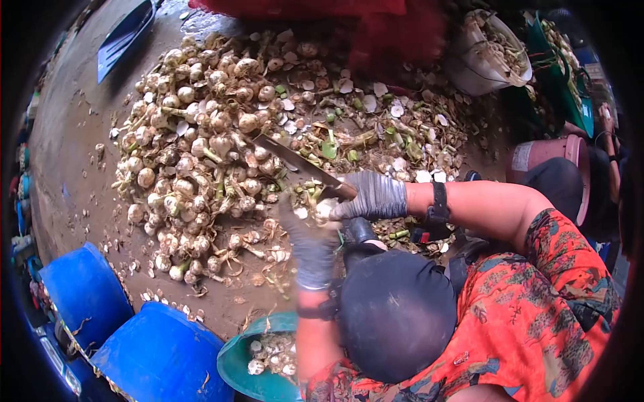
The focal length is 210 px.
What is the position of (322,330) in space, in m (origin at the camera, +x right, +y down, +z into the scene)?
(0.001, 0.200, 0.300)

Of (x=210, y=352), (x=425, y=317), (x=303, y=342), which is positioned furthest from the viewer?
(x=210, y=352)

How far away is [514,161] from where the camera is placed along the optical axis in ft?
1.68

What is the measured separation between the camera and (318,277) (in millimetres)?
301

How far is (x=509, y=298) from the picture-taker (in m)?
0.13

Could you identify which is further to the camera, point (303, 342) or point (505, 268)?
point (303, 342)

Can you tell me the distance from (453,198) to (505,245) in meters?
0.19

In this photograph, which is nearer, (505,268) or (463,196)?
(505,268)

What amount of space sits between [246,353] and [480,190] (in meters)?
0.86

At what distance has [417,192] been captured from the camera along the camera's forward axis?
280mm

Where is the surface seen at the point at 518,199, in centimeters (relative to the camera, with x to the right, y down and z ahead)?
(31.2, -1.6, 21.6)

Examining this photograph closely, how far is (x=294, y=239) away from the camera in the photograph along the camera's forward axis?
324 mm

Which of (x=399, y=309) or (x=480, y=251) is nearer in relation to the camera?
(x=399, y=309)

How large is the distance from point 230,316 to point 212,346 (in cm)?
15.9

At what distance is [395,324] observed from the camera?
0.495ft

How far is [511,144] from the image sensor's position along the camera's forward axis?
0.54 meters

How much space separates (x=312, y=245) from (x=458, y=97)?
0.67m

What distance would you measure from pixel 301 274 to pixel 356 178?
174 millimetres

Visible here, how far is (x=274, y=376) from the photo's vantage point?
0.62 metres

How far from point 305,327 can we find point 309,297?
6.2cm

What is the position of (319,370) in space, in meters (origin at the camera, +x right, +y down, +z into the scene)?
(-0.005, 0.275, 0.274)

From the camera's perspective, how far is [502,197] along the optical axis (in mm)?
224

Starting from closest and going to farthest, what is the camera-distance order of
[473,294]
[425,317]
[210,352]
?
[425,317] < [473,294] < [210,352]
